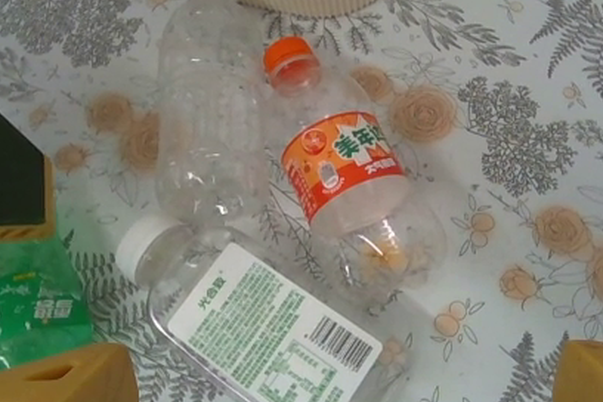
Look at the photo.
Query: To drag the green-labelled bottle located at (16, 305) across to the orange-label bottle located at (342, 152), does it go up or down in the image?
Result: Up
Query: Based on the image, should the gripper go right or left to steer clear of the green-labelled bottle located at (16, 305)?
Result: Right
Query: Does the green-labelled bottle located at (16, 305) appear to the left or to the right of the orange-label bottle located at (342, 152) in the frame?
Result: Left
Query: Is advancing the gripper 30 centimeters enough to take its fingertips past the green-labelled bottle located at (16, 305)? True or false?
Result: True
